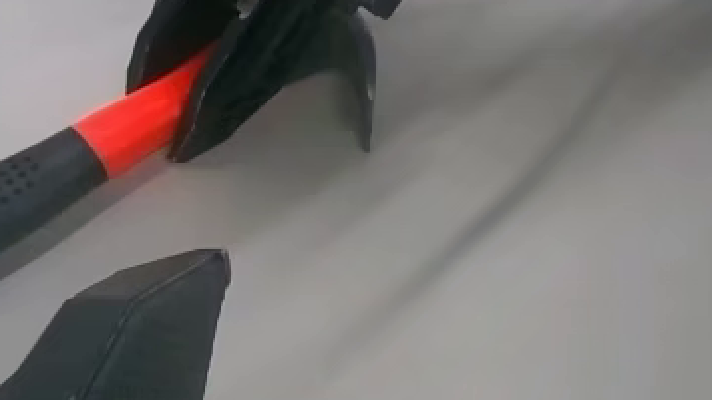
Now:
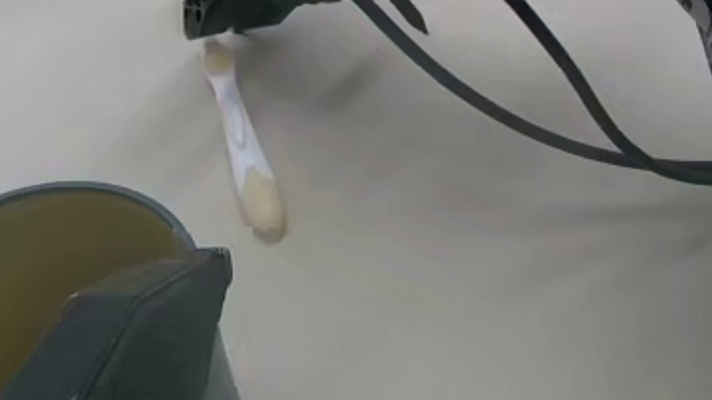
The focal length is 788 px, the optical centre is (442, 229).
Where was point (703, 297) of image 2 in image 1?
[672, 109]
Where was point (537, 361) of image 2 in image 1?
[491, 130]
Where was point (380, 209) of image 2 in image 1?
out of view
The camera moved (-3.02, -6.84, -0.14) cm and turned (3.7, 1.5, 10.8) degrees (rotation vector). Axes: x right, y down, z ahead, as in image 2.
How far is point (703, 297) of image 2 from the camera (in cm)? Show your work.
Same point in image 1: (672, 109)
Lens distortion: small
Without the rotation = (672, 109) rotated by (-3.7, -1.5, -10.8) degrees = (627, 123)
Disparity in y = 123 − 297 = -174 px
Pixels from centre = 123 − 229 = -106 px
Depth = (focal length × move down − pixels from centre × move ahead) / disparity = (788 × (-6.84) − (-106) × (-0.14)) / (-174) = (-5389.92 − 14.84) / (-174) = -5404.76 / (-174) = 31.1 cm
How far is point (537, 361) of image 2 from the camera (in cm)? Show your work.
Same point in image 1: (491, 130)
Lens distortion: small
Without the rotation = (491, 130) rotated by (-3.7, -1.5, -10.8) degrees = (456, 176)
Disparity in y = 176 − 361 = -185 px
Pixels from centre = 176 − 229 = -53 px
Depth = (focal length × move down − pixels from centre × move ahead) / disparity = (788 × (-6.84) − (-53) × (-0.14)) / (-185) = (-5389.92 − 7.42) / (-185) = -5397.34 / (-185) = 29.2 cm
